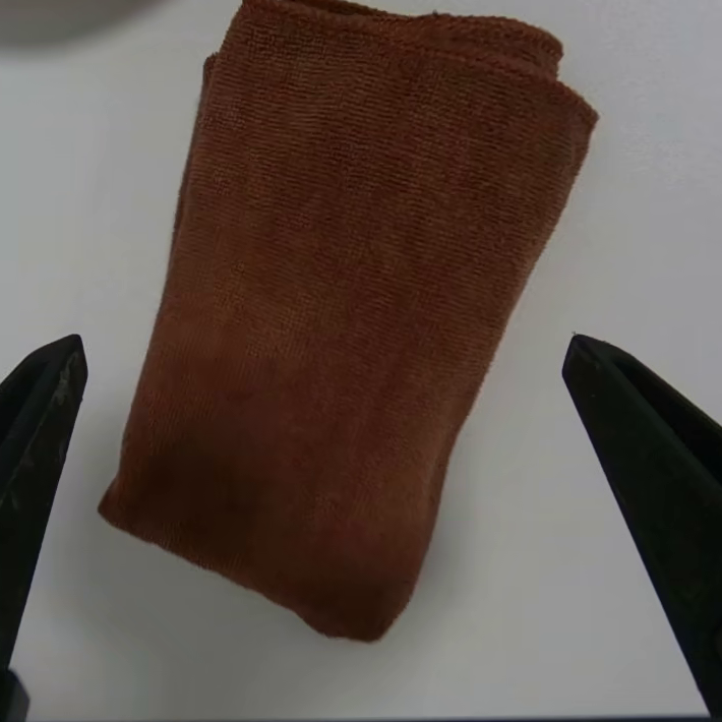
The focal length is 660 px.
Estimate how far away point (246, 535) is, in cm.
18.5
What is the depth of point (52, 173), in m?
0.227
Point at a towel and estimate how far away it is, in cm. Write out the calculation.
Location: (341, 326)
Endpoints: (174, 229), (493, 356)
Size in pixels = sqrt((493 - 174)^2 + (356 - 229)^2) = 343 px
Physical size: about 9.3 cm
Depth = focal length * physical size / size in pixels = 660 * 9.3 / 343 = 17.9 cm
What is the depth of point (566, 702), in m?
0.209
